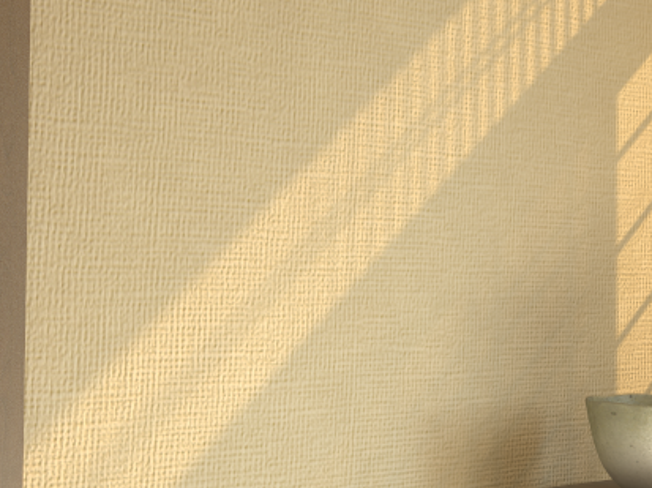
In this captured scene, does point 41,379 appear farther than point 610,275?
No

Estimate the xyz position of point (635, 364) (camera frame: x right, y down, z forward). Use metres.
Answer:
(0.84, 0.33, 3.80)

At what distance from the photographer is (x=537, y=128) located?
3574 mm

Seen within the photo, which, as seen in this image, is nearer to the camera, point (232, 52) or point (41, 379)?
point (41, 379)

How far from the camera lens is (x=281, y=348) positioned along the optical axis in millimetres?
3045

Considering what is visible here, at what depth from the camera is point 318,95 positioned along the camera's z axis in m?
3.12

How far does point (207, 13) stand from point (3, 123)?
57cm

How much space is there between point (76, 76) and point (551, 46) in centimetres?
139

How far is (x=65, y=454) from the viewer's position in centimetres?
271

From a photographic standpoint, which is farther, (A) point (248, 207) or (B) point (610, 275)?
(B) point (610, 275)

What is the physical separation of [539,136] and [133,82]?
1.20 m

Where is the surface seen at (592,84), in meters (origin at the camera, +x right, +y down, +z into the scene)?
(0.71, -0.42, 3.71)

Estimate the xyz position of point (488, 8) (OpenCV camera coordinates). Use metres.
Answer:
(0.40, -0.58, 3.47)

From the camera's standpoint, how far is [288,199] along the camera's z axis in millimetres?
3063

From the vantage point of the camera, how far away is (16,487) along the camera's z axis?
256 cm

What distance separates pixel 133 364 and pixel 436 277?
0.85 metres

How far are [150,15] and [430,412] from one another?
45.5 inches

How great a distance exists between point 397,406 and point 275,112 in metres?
0.75

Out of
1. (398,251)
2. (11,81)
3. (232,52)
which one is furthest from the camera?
(398,251)

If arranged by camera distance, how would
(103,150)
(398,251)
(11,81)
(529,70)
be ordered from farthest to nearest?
(529,70) > (398,251) > (103,150) > (11,81)

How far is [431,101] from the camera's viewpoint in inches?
132

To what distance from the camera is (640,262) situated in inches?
151

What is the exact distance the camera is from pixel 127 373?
9.19 ft
